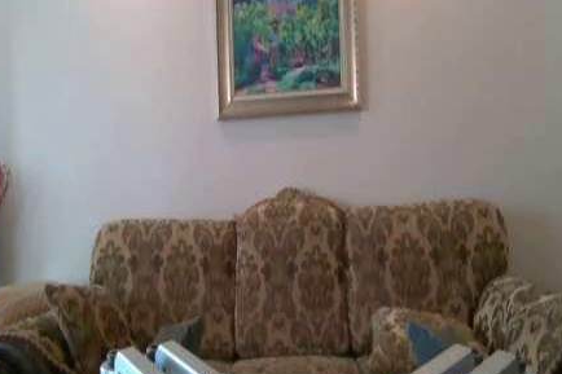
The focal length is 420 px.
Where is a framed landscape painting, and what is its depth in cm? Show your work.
Location: (289, 38)
Opposite edges: (217, 42), (358, 31)
Span in pixels = √((358 - 217)² + (42 - 31)²) = 141 px
Actual span ≈ 77.9 cm
Depth = focal length × actual span / span in pixels = 420 × 77.9 / 141 = 232.0 cm
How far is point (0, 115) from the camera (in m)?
2.471
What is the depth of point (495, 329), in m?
1.650
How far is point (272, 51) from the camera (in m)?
2.334
